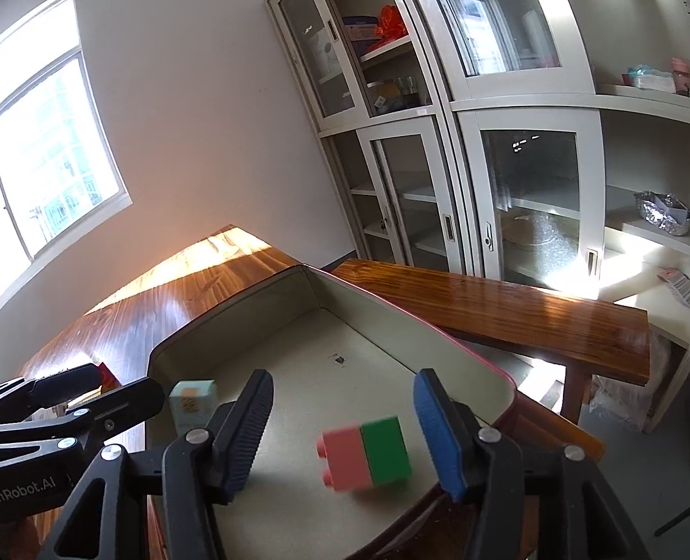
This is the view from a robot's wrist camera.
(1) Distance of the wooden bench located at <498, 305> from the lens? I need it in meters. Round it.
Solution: 0.71 meters
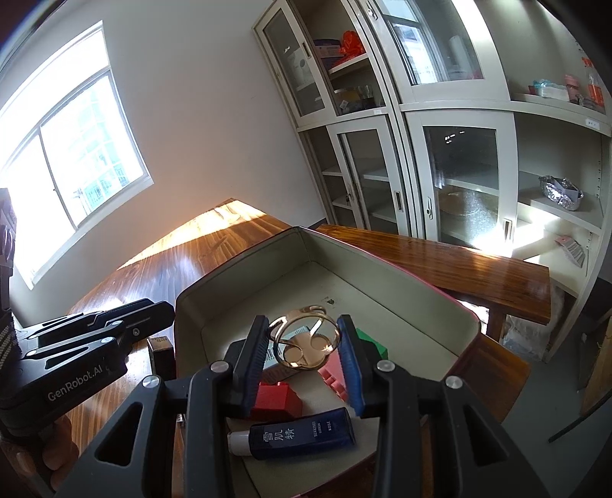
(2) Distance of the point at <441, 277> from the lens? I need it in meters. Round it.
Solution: 0.62 meters
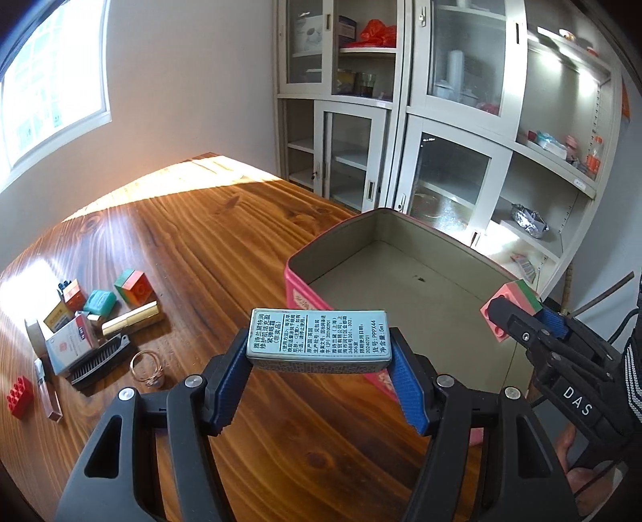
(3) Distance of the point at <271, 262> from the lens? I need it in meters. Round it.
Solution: 0.31 meters
